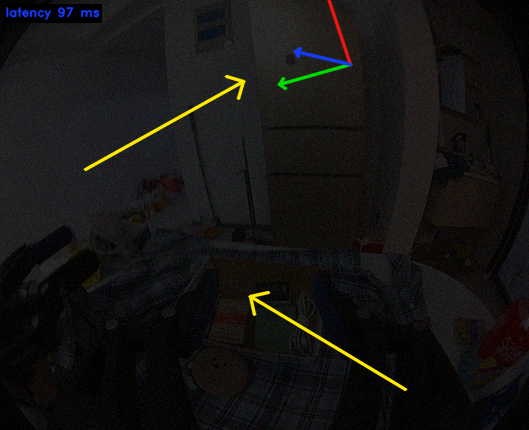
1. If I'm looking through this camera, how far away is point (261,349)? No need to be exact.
roughly 0.27 m
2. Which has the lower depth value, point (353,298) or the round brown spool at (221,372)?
the round brown spool at (221,372)
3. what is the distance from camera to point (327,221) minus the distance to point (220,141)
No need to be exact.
roughly -0.42 m
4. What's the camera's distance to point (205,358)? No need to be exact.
roughly 0.24 m
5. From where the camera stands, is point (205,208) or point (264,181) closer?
point (264,181)
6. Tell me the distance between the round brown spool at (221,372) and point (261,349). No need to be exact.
roughly 0.08 m
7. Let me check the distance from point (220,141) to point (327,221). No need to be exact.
roughly 1.06 m
